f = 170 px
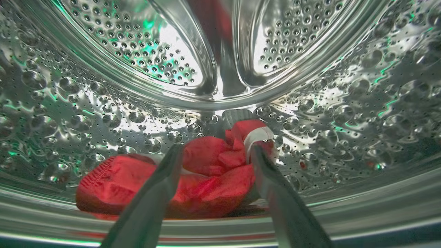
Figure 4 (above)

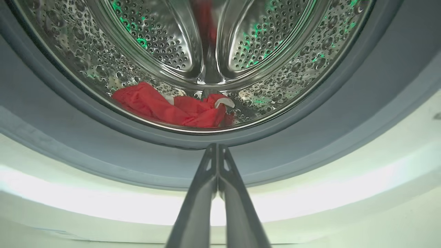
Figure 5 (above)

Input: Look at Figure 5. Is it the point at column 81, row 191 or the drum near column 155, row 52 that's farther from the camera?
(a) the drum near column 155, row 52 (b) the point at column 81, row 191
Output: (a)
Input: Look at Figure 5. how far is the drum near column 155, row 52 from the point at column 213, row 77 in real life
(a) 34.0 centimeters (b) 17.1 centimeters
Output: (b)
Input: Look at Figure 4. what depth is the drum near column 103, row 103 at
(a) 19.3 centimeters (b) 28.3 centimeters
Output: (b)
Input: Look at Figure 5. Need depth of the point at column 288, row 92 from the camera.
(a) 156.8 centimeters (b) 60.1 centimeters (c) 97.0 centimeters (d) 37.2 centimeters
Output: (d)
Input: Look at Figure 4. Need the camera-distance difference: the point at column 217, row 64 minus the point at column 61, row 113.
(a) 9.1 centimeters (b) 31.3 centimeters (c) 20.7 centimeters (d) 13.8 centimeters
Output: (a)
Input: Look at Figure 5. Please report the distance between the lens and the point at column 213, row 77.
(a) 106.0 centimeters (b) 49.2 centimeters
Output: (b)
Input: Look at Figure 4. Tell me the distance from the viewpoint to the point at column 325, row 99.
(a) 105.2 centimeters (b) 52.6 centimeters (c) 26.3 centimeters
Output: (c)
